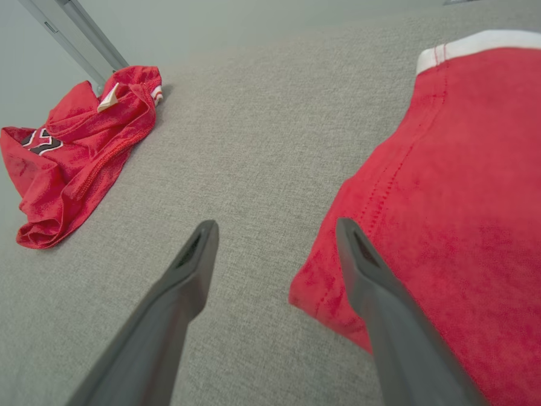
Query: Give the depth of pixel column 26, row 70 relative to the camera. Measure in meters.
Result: 0.823 meters.
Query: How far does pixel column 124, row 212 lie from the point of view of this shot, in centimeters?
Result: 26.7 centimeters.
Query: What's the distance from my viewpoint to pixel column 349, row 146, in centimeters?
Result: 19.9 centimeters.
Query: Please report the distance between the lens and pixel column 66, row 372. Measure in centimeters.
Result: 20.7 centimeters.
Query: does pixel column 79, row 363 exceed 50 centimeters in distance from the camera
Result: No.
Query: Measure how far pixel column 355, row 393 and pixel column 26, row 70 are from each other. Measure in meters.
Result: 1.113 meters.
